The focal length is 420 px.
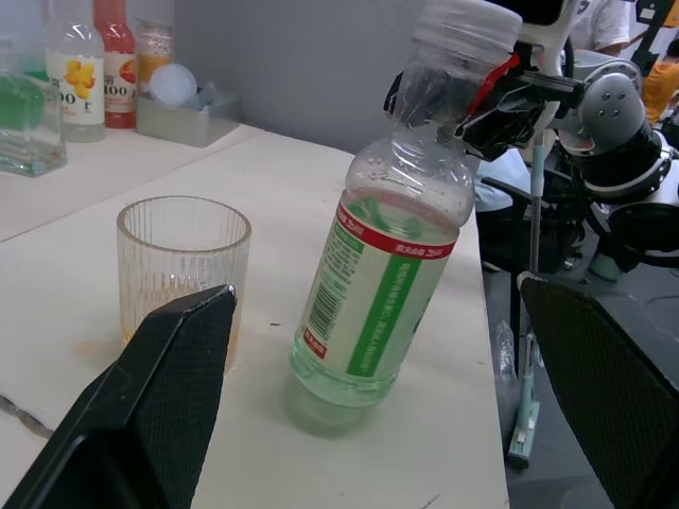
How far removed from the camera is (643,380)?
6.3cm

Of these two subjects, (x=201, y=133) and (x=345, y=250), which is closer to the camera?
(x=345, y=250)

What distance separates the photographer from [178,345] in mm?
70

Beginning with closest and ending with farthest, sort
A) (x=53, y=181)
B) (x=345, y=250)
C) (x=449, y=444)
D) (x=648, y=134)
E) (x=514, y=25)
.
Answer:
(x=514, y=25) < (x=345, y=250) < (x=449, y=444) < (x=648, y=134) < (x=53, y=181)

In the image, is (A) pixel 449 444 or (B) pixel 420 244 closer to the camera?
(B) pixel 420 244

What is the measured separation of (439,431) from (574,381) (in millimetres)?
191

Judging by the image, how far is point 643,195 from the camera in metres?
0.326

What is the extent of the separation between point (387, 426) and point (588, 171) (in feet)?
0.850

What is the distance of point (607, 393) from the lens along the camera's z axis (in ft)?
0.230

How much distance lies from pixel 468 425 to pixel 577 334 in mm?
205

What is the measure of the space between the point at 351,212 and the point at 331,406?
0.422ft

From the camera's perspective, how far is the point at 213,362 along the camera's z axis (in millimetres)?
85

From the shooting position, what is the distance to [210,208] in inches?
9.92

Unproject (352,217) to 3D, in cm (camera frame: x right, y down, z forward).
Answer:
(0.6, -1.6, 18.6)

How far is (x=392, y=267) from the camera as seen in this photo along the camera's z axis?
0.186 m

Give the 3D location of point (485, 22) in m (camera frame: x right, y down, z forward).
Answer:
(0.054, -0.085, 0.152)

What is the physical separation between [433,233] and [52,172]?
0.445 m

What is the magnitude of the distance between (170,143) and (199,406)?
597 millimetres

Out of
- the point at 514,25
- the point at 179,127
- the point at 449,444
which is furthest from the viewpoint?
the point at 179,127

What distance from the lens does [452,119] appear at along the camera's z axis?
0.175 metres

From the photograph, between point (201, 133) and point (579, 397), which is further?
point (201, 133)

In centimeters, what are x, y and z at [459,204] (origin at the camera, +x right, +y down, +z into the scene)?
(5.3, -2.2, 18.3)

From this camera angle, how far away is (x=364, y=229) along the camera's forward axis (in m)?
0.183
